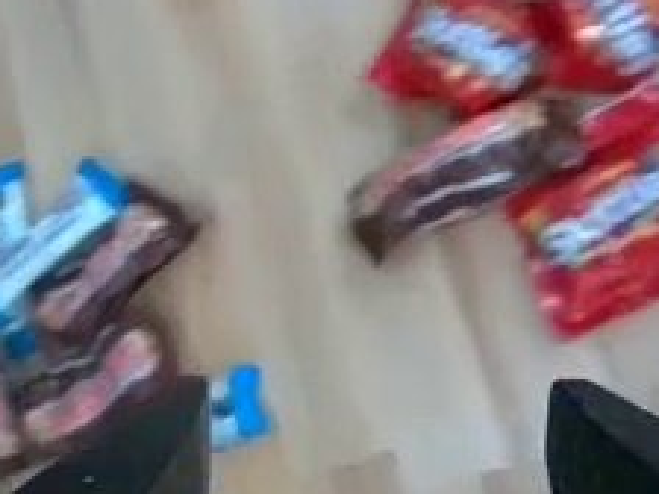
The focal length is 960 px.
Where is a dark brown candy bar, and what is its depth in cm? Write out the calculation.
Location: (516, 142)
Endpoints: (350, 225), (572, 118)
Apparent size = √((572 - 350)² + (225 - 118)²) = 246 px
Physical size ≈ 9.3 cm
Depth = focal length · physical size / apparent size = 960 · 9.3 / 246 = 36.3 cm
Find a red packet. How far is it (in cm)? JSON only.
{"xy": [633, 227], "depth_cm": 34.0}
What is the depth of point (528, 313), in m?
0.36
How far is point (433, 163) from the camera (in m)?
0.36
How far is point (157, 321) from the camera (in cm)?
41.8
